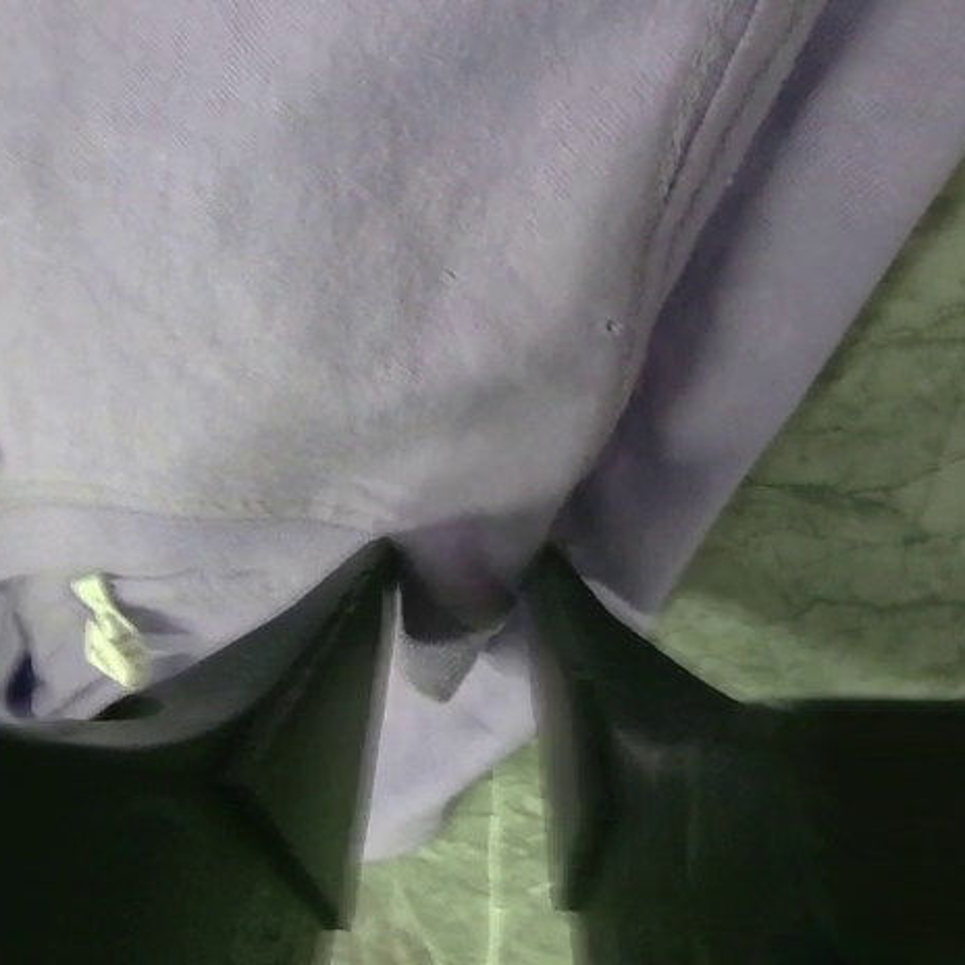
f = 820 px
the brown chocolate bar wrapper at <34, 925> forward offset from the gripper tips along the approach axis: Not in this picture.
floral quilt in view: N.
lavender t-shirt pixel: <285, 238>
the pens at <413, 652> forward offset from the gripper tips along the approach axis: No pens visible.
